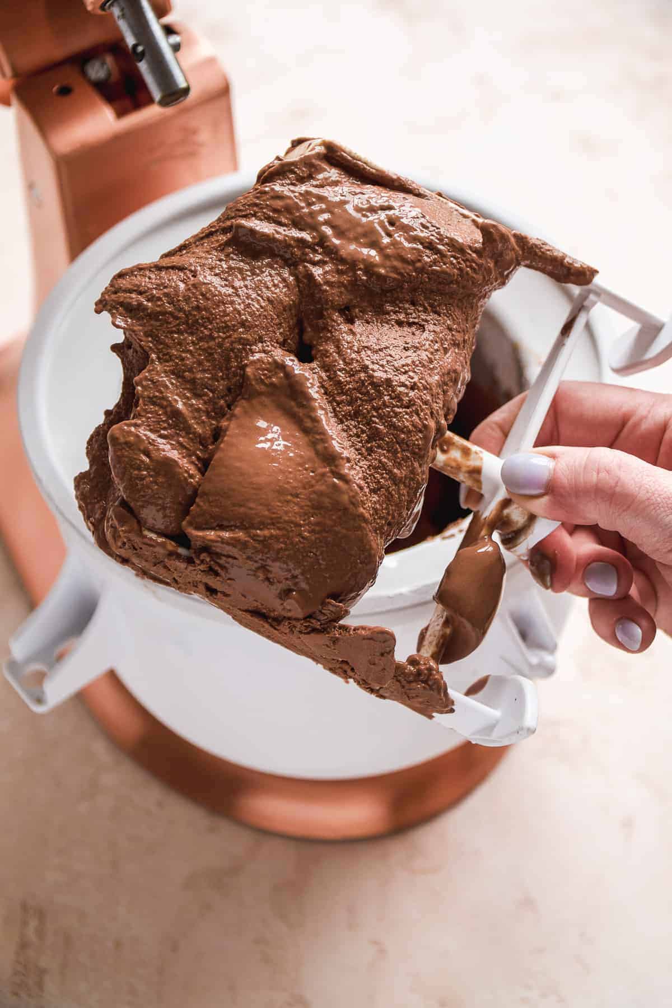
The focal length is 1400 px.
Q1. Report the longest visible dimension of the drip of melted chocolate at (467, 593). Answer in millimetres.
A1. 56 millimetres

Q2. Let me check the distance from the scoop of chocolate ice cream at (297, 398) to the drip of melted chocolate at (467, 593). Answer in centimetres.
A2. 10 centimetres

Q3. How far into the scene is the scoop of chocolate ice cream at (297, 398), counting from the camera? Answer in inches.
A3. 16 inches

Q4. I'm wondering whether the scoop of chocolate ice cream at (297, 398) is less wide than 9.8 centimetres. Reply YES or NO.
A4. NO

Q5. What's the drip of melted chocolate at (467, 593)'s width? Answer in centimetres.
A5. 2 centimetres

